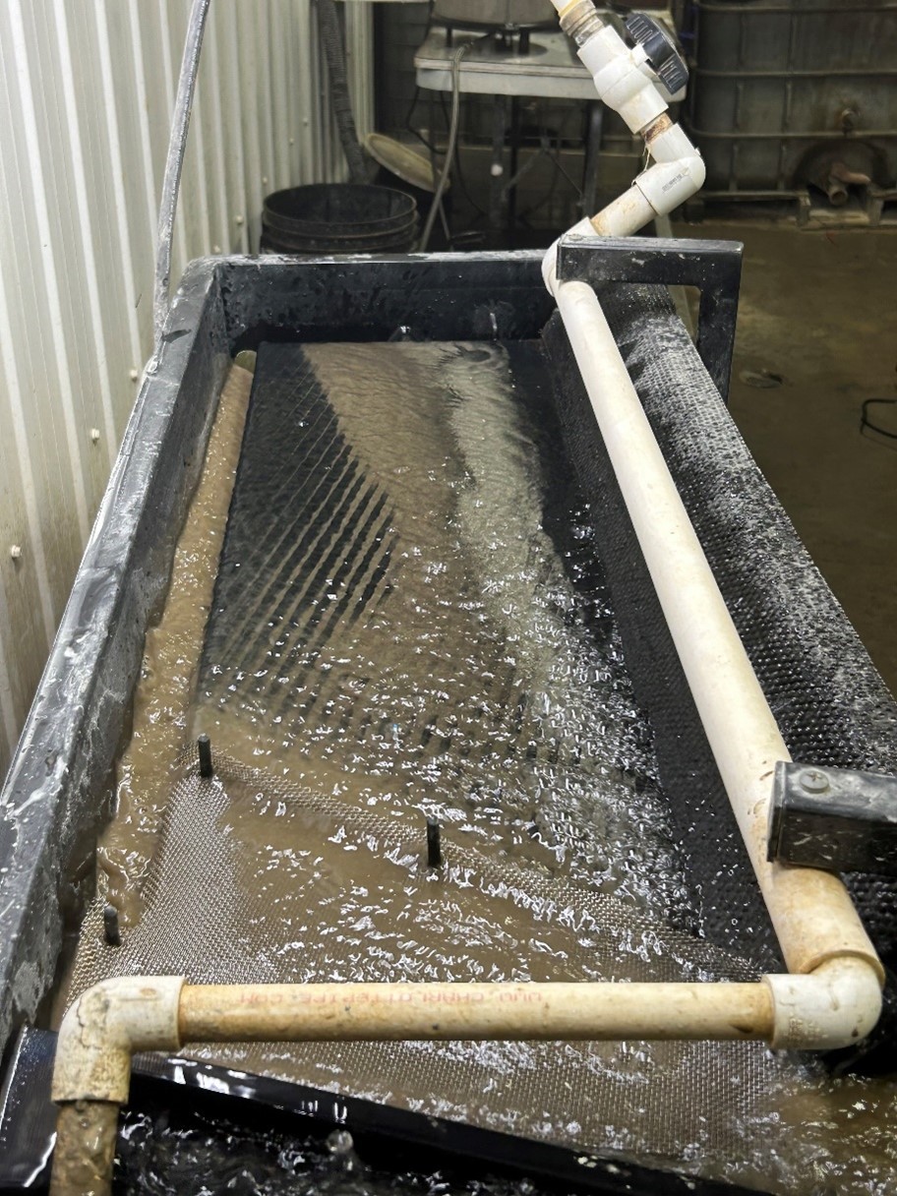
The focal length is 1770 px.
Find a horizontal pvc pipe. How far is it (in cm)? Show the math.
Location: (708, 646)
Endpoints: (569, 282), (823, 962)
Size in pixels = √((823 - 569)² + (962 - 282)²) = 726 px
Actual size ≈ 46.1 cm
Depth = focal length × actual size / size in pixels = 1770 × 46.1 / 726 = 112.4 cm
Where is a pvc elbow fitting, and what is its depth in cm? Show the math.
Location: (114, 1035)
Endpoints: (53, 1098), (172, 976)
Size in pixels = √((172 - 53)² + (1098 - 976)²) = 170 px
Actual size ≈ 9.0 cm
Depth = focal length × actual size / size in pixels = 1770 × 9.0 / 170 = 93.7 cm
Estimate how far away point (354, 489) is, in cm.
161.6
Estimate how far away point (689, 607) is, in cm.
115.8
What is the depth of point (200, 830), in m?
1.247
